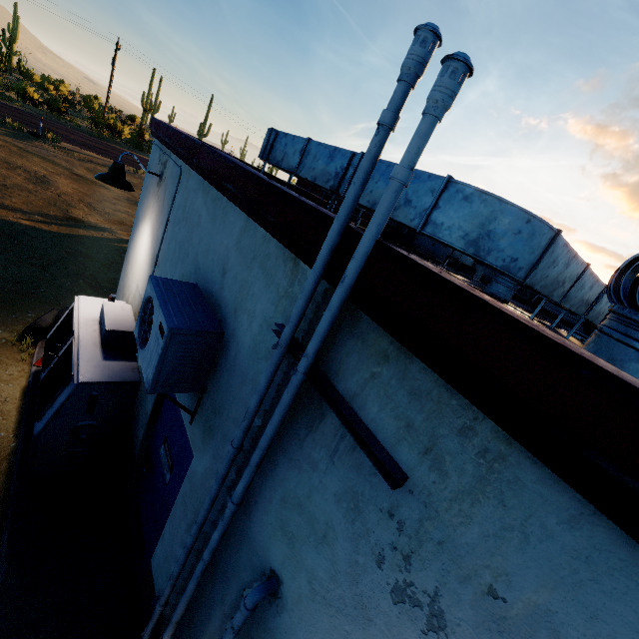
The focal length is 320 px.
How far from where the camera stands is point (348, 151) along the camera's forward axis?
3.06 metres

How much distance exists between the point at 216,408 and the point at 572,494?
205 centimetres

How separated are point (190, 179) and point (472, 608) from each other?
3.88 m

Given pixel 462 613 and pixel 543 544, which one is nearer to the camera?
pixel 543 544

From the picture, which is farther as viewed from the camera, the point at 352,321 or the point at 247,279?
the point at 247,279

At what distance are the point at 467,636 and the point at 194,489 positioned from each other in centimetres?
206

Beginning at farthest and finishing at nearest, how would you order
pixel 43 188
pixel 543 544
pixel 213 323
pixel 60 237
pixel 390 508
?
pixel 43 188, pixel 60 237, pixel 213 323, pixel 390 508, pixel 543 544

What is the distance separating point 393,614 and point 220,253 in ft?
7.83

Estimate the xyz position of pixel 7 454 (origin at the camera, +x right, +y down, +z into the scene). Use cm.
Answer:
(-392, 170, 402)

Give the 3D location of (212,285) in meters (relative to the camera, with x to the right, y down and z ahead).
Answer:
(-0.88, -0.28, 2.62)

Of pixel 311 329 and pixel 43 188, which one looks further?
pixel 43 188

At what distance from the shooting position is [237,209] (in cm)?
243

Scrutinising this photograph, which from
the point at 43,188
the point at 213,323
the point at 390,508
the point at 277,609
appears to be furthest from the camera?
the point at 43,188

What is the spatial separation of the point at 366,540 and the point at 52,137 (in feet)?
93.0

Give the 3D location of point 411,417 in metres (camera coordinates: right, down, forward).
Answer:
(0.32, 0.35, 1.12)

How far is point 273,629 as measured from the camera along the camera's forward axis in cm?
154

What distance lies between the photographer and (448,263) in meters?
10.8

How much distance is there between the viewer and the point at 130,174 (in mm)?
21594

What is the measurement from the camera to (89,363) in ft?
12.3

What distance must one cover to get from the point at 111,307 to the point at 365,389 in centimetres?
439

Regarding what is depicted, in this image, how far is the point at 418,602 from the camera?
1027mm

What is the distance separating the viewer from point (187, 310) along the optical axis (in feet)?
7.48

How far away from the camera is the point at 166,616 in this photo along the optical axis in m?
2.52
